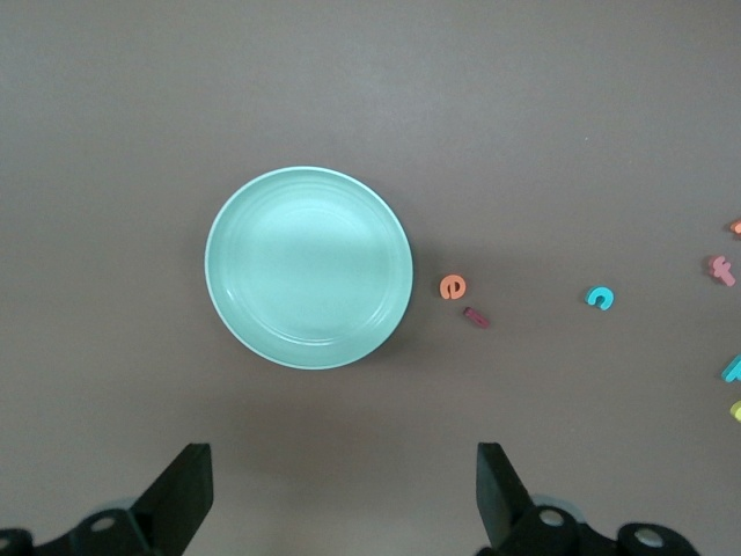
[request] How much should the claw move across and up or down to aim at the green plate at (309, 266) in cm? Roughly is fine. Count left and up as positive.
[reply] (5, 5)
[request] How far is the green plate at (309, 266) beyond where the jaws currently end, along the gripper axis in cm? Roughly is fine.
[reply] 29
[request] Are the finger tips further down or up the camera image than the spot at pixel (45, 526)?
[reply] up
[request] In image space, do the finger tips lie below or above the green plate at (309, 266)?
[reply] below
